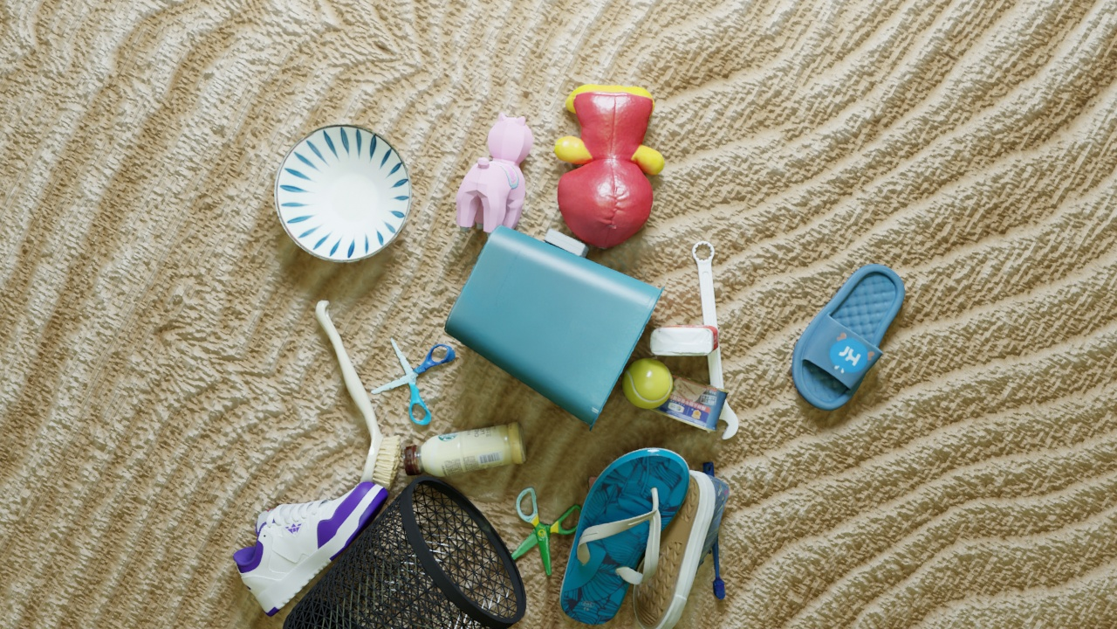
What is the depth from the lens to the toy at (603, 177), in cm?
105.4
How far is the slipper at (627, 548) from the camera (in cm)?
104.3
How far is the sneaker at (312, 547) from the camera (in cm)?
106.5
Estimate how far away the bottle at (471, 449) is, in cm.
108.1
